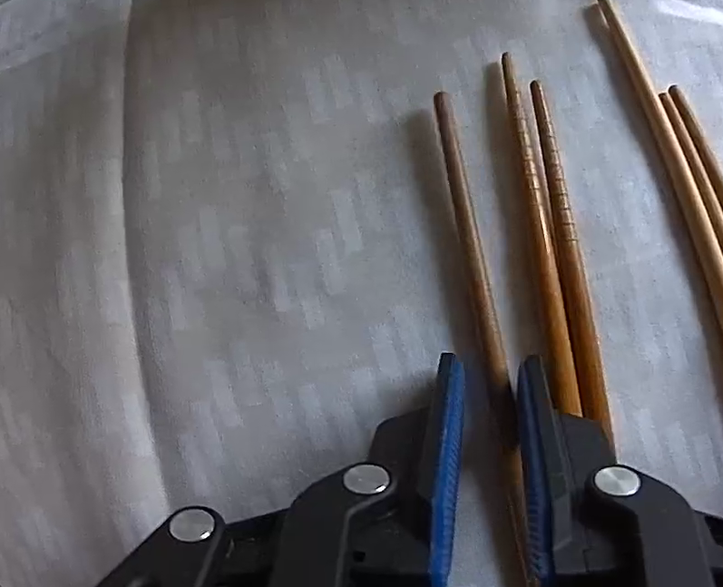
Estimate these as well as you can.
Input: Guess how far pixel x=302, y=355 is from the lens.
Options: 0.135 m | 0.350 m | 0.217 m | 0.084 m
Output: 0.135 m
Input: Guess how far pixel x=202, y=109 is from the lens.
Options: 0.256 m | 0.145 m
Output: 0.145 m
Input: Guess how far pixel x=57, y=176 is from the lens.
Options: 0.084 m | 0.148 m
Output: 0.148 m
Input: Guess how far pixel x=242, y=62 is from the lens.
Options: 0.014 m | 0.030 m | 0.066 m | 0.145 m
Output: 0.145 m
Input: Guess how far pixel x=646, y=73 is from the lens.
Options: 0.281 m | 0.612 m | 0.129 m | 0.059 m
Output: 0.129 m
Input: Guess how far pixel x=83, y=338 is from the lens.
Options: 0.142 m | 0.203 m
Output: 0.142 m
